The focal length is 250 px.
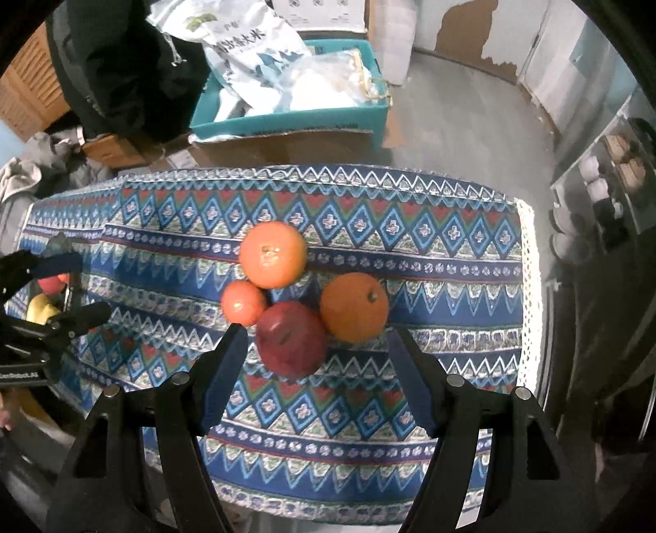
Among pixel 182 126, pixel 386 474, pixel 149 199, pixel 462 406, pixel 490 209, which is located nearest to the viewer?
pixel 462 406

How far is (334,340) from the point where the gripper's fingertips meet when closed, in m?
0.131

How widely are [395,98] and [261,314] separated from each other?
1.008m

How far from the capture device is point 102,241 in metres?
0.273

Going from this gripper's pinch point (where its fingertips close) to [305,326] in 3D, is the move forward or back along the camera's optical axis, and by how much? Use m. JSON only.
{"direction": "forward", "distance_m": 0.078}

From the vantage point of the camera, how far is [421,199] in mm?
265

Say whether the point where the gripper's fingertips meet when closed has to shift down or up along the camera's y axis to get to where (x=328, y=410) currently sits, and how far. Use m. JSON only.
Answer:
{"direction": "down", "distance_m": 0.112}

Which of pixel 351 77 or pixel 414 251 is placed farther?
pixel 351 77

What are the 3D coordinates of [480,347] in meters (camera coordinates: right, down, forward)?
(0.175, 0.088, 0.220)

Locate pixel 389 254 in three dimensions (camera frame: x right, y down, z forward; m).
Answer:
(0.079, -0.011, 0.268)

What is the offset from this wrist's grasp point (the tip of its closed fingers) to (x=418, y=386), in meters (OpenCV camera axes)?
(0.034, 0.006, -0.053)

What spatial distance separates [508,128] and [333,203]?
111.7 centimetres

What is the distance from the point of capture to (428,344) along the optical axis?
23.8 cm

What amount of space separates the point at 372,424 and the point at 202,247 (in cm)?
27.8

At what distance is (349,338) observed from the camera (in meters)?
0.214

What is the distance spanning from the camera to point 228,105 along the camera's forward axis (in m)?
0.415

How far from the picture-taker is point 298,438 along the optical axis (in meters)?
0.217

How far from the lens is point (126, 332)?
0.253m

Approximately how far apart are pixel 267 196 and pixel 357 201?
0.331ft

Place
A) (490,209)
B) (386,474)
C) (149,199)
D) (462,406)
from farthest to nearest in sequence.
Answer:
1. (149,199)
2. (490,209)
3. (386,474)
4. (462,406)

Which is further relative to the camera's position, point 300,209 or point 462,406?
point 300,209

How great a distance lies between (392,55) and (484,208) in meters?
0.865

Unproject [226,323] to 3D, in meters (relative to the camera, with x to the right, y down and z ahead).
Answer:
(-0.100, 0.064, 0.263)

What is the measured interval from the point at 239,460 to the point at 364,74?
533mm

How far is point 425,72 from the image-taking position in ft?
2.920

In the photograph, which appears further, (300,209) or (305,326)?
(300,209)

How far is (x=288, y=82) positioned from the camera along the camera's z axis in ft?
1.195
